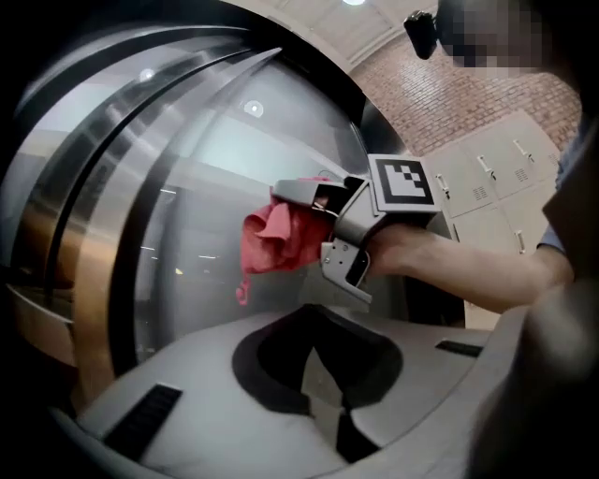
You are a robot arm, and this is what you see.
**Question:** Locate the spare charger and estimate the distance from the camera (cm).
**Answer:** I don't see a spare charger.

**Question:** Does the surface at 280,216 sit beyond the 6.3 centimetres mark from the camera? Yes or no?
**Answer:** yes

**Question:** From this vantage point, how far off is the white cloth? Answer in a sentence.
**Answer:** This photo doesn't show any white cloth.

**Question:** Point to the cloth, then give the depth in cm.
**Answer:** 276,239, 14.7 centimetres

